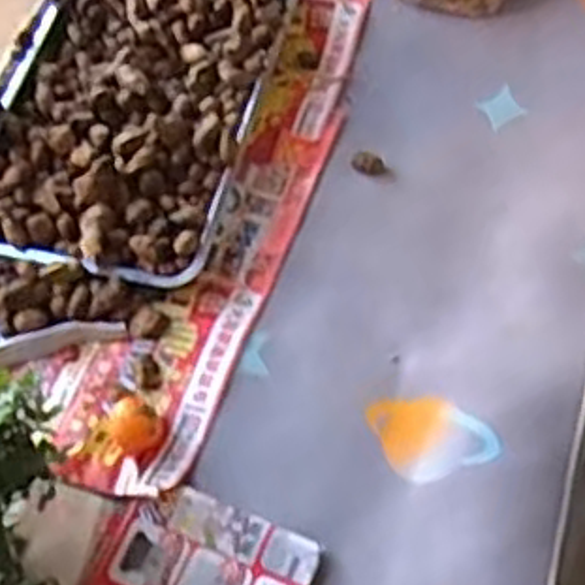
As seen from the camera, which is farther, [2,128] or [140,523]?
[2,128]

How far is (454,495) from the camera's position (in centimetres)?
111.2

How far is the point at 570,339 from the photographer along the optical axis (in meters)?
1.17

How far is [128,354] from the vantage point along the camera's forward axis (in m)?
1.25

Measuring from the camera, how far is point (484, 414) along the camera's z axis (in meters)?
1.14

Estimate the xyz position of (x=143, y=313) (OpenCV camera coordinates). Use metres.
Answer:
(-0.175, 0.024, 1.268)

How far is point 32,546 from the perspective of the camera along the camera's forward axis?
112.7cm

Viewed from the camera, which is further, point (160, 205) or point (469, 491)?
point (160, 205)

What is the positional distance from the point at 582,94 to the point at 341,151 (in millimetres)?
324

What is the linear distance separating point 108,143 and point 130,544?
51.2 centimetres

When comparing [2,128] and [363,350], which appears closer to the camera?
[363,350]

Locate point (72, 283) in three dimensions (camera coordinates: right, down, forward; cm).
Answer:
(-26.1, -1.2, 127.5)

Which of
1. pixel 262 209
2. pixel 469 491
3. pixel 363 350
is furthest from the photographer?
pixel 262 209

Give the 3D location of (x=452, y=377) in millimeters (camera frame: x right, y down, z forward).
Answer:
(178, 94, 1179)

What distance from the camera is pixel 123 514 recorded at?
115.0cm

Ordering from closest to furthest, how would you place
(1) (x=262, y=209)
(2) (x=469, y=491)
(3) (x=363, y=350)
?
1. (2) (x=469, y=491)
2. (3) (x=363, y=350)
3. (1) (x=262, y=209)

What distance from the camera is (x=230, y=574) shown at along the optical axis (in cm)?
111.3

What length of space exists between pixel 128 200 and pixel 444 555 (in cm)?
57.2

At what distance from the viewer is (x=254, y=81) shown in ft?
4.59

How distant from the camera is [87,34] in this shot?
150.3cm

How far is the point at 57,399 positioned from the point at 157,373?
0.389 feet

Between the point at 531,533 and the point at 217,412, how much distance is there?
1.219ft

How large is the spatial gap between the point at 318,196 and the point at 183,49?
0.29 meters
